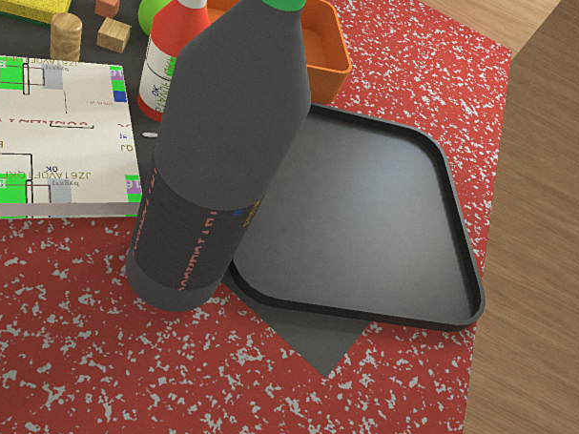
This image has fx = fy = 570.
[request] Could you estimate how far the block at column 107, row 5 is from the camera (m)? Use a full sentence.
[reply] From the viewpoint of this photo, the block at column 107, row 5 is 0.686 m away.
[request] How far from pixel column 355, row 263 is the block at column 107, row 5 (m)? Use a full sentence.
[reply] The Euclidean distance from the block at column 107, row 5 to pixel column 355, row 263 measures 0.429 m.
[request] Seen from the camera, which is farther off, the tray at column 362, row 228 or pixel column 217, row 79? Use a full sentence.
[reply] Of the tray at column 362, row 228 and pixel column 217, row 79, the more distant from the viewpoint is the tray at column 362, row 228.
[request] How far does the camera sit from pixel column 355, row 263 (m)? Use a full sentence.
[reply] The camera is separated from pixel column 355, row 263 by 0.606 m.
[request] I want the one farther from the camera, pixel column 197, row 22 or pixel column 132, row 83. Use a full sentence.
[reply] Of pixel column 197, row 22 and pixel column 132, row 83, the one farther from the camera is pixel column 132, row 83.
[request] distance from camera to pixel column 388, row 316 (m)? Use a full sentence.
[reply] The camera sees pixel column 388, row 316 at a depth of 0.566 m.
